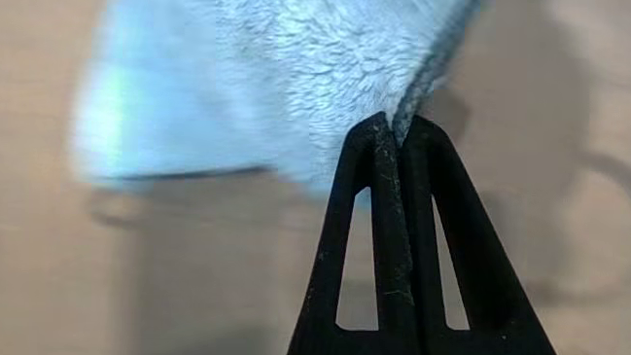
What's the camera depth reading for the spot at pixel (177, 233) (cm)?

36.0 centimeters

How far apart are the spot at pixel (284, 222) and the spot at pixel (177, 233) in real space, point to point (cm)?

6.3 centimeters

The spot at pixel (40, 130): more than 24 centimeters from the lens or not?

yes

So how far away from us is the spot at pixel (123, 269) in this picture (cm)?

37.4 centimeters

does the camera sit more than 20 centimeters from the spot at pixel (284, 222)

yes

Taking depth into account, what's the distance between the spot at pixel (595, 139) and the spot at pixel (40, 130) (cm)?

29.4 centimeters

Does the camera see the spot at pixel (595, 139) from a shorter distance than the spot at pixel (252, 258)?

yes

